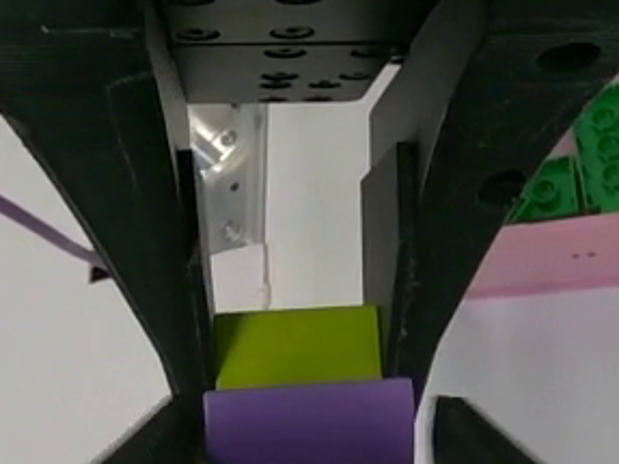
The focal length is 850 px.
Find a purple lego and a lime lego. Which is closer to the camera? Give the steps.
Purple lego: at (311, 441), depth ~ 12.8 cm
Lime lego: at (296, 346), depth ~ 16.2 cm
Depths: 12.8 < 16.2
Answer: purple lego
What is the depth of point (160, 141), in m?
0.116
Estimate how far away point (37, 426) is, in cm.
52.9
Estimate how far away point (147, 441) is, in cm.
11.9
